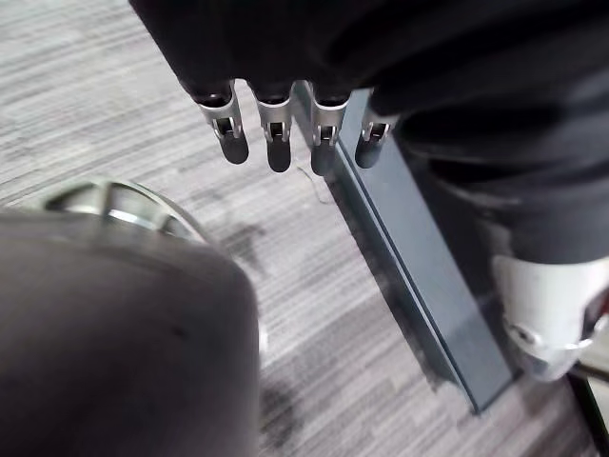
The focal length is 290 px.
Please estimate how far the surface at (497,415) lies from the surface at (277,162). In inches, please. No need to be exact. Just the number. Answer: 35
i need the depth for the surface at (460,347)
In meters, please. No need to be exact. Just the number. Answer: 0.52
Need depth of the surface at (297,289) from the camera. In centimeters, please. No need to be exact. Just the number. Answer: 59
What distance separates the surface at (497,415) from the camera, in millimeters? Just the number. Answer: 715
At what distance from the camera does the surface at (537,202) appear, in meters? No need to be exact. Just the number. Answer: 0.07
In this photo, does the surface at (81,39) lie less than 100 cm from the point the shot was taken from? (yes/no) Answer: Yes
